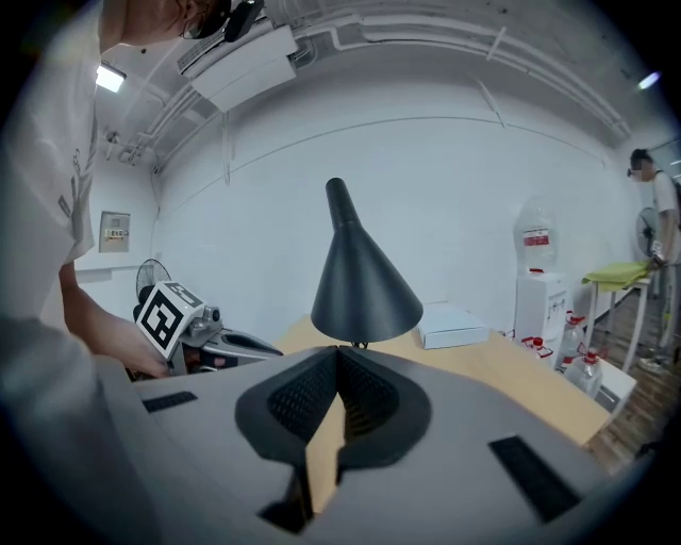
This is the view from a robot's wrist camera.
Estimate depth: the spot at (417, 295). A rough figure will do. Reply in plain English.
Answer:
From the viewpoint of this photo, the spot at (417, 295) is 101 cm away.
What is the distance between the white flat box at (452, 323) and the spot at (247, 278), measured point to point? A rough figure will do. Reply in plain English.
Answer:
The direct distance between the white flat box at (452, 323) and the spot at (247, 278) works out to 146 cm.
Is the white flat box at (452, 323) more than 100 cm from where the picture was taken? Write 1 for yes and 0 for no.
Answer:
0
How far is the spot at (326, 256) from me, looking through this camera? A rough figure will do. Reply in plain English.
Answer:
From where the picture was taken, the spot at (326, 256) is about 113 cm away.
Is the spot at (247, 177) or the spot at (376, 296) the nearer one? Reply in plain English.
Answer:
Comparing how far the spot at (247, 177) and the spot at (376, 296) are from the camera, the nearer is the spot at (376, 296).
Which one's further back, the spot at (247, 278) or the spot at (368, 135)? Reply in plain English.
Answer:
In this photo, of the spot at (247, 278) and the spot at (368, 135), the more distant one is the spot at (247, 278).
